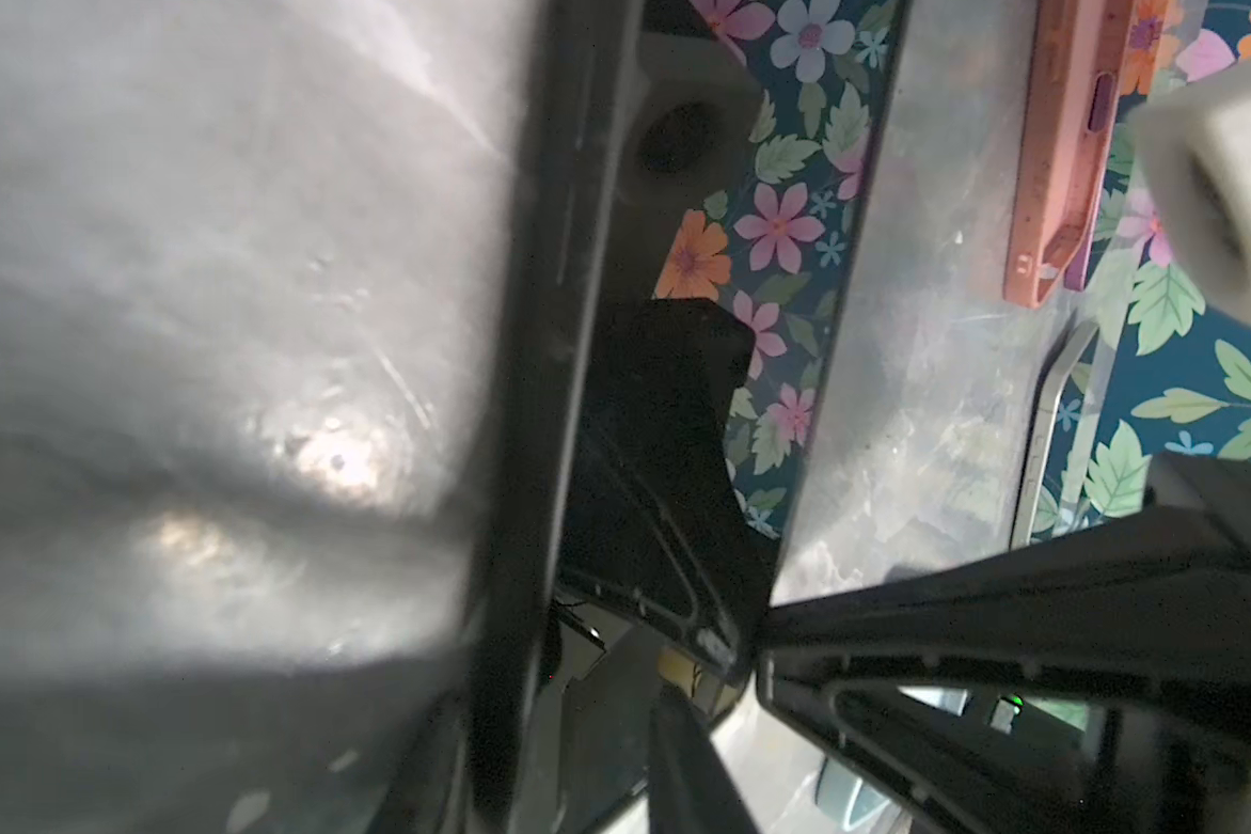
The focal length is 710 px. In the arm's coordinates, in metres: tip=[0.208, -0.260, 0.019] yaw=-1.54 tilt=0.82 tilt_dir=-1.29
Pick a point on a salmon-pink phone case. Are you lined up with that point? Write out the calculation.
Salmon-pink phone case: at (1073, 65)
Going straight down, the gripper lands at: (539, 717)
Gap right in the picture ~ 0.245 m
Gap up in the picture ~ 0.085 m
Picture right, in the arm's axes = (cos(yaw), sin(yaw)) = (cos(-1.54), sin(-1.54)) = (0.031, -1.000)
Picture up, in the arm's axes = (-sin(yaw), cos(yaw)) = (1.000, 0.031)
Move = gap right * picture right + gap up * picture up = 0.245 * (0.031, -1.000) + 0.085 * (1.000, 0.031) = (0.093, -0.242) m
New position = tip + move = (0.208, -0.260) + (0.093, -0.242) = (0.301, -0.502) m
Distance to move = sqrt(0.093**2 + (-0.242)**2) = 0.259 m
Lined up (within 0.02 m)? 0.259 >= 0.02, so no
